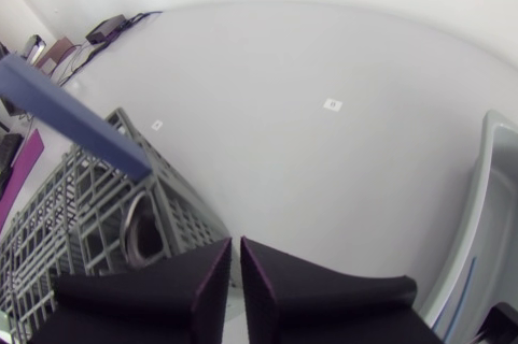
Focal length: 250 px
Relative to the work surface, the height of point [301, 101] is 0 millimetres.
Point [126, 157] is 131 millimetres above the work surface.
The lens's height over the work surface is 199 millimetres.
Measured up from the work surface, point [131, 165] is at 126 millimetres.
